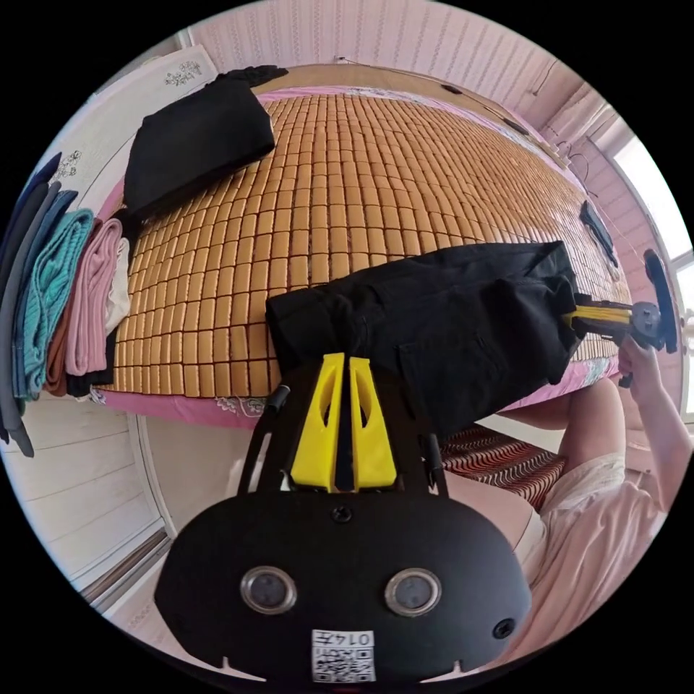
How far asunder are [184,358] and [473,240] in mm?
432

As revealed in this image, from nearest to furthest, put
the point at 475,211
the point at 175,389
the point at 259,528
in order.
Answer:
1. the point at 259,528
2. the point at 175,389
3. the point at 475,211

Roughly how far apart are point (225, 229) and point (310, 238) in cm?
12.8

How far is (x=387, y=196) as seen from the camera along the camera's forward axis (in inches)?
9.42

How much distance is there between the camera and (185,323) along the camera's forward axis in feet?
0.677

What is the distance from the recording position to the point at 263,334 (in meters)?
0.210

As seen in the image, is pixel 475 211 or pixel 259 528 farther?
pixel 475 211

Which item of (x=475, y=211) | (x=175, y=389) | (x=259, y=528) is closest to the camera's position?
(x=259, y=528)

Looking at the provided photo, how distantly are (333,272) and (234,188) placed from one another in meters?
0.245

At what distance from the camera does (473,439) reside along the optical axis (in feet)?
1.661

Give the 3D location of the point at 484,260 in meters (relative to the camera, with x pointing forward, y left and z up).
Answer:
(0.240, -0.198, 0.137)

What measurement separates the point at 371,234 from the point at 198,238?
0.248 metres

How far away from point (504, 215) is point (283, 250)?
0.411 metres

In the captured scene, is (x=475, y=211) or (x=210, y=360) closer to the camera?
(x=210, y=360)

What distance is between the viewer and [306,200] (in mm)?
230

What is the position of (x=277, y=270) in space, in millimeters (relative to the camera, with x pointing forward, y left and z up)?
(219, 83, 98)

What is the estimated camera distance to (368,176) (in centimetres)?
24.5

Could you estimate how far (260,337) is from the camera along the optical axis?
0.209m

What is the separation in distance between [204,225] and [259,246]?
0.117m

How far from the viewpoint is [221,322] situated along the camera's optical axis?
0.689 ft

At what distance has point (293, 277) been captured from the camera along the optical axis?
0.718 feet

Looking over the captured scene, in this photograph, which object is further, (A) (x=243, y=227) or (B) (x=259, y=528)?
(A) (x=243, y=227)

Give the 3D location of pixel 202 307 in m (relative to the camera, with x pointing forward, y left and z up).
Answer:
(0.210, 0.182, 0.058)
